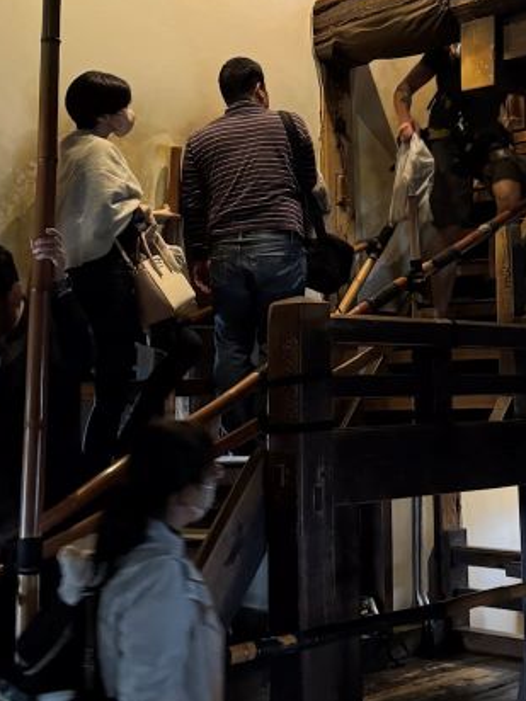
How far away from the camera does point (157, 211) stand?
6.67 meters

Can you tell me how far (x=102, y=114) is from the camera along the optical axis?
186 inches

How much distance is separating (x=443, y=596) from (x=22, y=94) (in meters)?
4.60

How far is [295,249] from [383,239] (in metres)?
1.55

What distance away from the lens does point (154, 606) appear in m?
2.84

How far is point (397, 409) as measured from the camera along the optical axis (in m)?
6.23

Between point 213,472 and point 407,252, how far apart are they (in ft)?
12.4

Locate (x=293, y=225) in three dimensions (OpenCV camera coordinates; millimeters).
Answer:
(141, -581, 5269)

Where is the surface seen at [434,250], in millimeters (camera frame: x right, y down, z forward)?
(1017, -588, 6676)

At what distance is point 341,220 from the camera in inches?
303

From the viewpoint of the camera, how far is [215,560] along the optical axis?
462 cm

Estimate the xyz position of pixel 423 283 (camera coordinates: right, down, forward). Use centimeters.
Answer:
(88, -37, 621)

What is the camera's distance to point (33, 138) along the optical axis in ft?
20.2

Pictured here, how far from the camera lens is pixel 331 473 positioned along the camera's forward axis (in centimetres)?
460

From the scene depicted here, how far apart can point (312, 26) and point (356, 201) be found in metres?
1.25

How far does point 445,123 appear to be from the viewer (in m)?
7.18

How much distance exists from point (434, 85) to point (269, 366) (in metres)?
5.11
